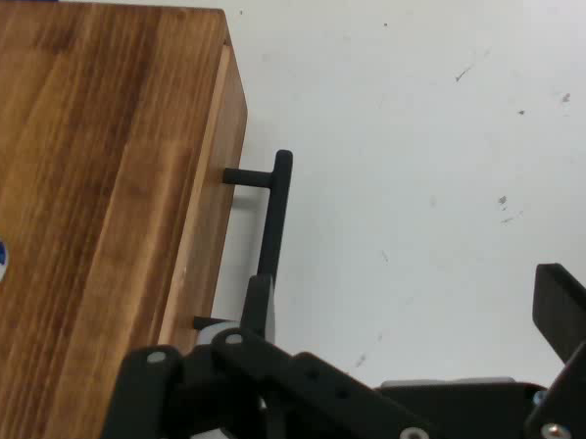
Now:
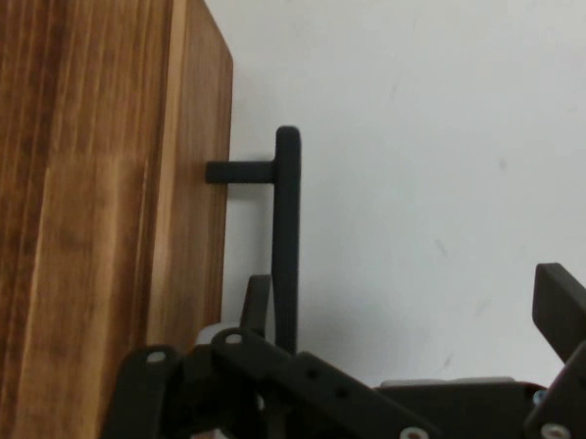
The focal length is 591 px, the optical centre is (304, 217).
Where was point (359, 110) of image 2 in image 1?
[335, 155]
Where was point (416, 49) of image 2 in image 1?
[380, 120]
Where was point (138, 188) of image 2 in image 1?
[186, 164]
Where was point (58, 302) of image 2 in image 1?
[123, 227]
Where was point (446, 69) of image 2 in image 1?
[400, 135]
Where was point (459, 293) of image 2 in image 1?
[395, 288]
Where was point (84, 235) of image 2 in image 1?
[146, 188]
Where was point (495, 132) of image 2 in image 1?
[430, 181]
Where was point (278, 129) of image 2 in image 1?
[277, 152]
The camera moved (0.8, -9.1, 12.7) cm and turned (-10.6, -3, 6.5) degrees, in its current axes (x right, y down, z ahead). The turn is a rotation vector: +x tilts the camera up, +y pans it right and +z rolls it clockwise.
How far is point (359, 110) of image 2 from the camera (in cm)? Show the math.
Match in image 1: (335, 155)
Lens distortion: small
Corrected for the turn = (335, 155) rotated by (10.6, 3, -6.5) degrees = (354, 36)
Shift in y = 36 - 110 = -74 px
Pixels from centre = 36 - 217 = -181 px
Depth = (focal length * move down - pixels from centre * move ahead) / shift = (591 * (-9.1) - (-181) * 12.7) / (-74) = (-5378.1 - (-2298.7)) / (-74) = -3079.4 / (-74) = 41.6 cm
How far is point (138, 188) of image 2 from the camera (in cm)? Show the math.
Match in image 1: (186, 164)
Lens distortion: small
Corrected for the turn = (186, 164) rotated by (10.6, 3, -6.5) degrees = (203, 64)
Shift in y = 64 - 188 = -124 px
Pixels from centre = 64 - 217 = -153 px
Depth = (focal length * move down - pixels from centre * move ahead) / shift = (591 * (-9.1) - (-153) * 12.7) / (-124) = (-5378.1 - (-1943.1)) / (-124) = -3435 / (-124) = 27.7 cm
